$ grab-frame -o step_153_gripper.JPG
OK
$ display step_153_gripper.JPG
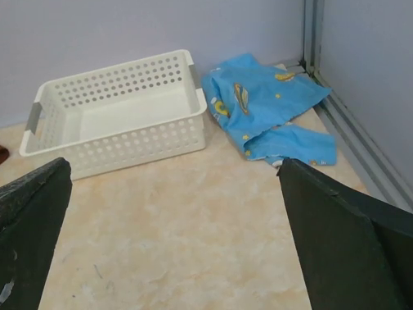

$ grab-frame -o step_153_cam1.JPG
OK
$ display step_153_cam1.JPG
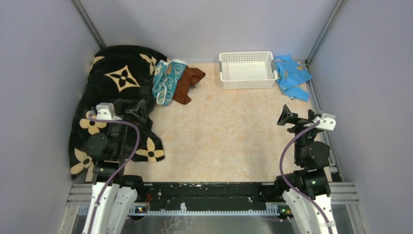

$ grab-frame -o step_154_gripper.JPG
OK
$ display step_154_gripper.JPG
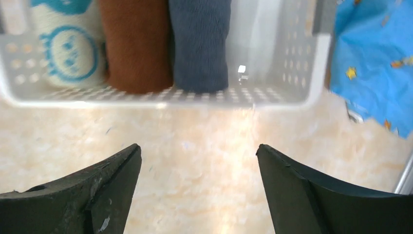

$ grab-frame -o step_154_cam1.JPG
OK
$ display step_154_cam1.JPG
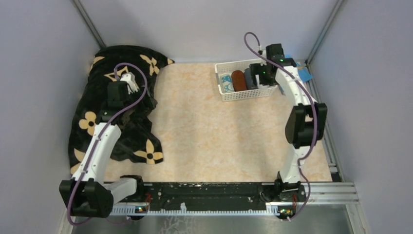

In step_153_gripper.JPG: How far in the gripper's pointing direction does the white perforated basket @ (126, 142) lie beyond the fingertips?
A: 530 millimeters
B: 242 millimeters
B
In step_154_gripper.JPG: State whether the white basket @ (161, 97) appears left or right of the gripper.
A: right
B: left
B
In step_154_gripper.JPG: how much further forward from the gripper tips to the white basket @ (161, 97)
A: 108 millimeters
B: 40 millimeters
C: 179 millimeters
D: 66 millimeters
D
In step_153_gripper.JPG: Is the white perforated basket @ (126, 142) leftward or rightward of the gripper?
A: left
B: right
A
